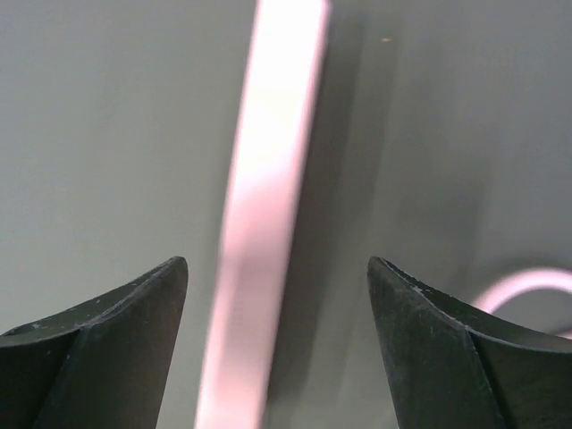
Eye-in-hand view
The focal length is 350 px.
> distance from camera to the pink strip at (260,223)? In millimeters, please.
I'd estimate 144 mm.
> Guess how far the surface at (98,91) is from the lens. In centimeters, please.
Depth: 22.5 cm.
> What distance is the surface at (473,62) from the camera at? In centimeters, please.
15.6 cm, roughly.
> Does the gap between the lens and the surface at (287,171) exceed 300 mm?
no
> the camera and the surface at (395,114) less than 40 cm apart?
yes
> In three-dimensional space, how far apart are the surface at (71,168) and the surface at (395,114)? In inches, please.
Roughly 8.1 in in a straight line.
